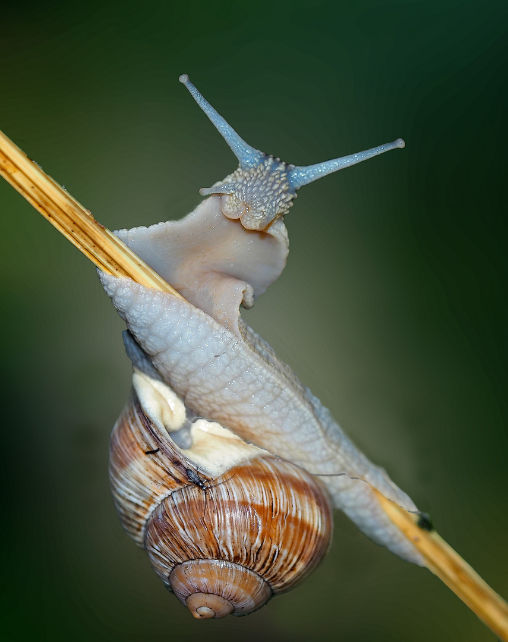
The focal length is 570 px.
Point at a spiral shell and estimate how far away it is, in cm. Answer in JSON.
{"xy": [214, 513], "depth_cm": 8.7}
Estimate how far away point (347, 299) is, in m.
0.127
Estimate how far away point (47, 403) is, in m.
0.115
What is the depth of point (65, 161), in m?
0.118
